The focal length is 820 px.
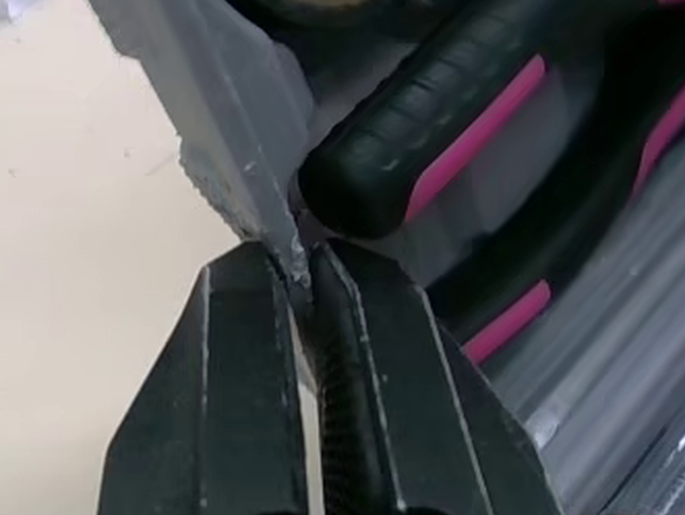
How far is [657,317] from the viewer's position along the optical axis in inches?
5.50

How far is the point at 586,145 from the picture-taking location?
5.52 inches

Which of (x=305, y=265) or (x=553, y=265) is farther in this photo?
(x=553, y=265)

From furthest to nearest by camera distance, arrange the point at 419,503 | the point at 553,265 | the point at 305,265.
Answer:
the point at 553,265
the point at 305,265
the point at 419,503

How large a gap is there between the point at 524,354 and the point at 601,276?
22mm

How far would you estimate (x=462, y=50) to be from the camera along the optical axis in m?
0.104

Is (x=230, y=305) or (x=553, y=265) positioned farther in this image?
(x=553, y=265)

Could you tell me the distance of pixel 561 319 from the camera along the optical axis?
13.9cm

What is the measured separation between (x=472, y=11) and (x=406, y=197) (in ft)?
0.096

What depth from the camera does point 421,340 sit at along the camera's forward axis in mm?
72

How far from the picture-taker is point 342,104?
4.16 inches

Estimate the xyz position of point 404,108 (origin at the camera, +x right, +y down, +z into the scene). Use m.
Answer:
(0.007, -0.018, 0.099)

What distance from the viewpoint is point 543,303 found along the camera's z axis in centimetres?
13.3

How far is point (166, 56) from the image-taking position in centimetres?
8.2

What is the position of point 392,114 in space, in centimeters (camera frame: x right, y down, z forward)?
(0.6, -1.7, 9.8)

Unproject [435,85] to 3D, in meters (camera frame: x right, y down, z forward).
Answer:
(0.011, -0.021, 0.101)

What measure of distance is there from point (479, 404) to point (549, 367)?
0.070 m

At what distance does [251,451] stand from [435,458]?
0.046 feet

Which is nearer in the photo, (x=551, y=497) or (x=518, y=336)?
(x=551, y=497)

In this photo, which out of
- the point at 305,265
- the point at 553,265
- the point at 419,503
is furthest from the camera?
the point at 553,265

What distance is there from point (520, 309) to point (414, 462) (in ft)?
0.238

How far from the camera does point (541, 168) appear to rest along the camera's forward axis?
5.42 inches
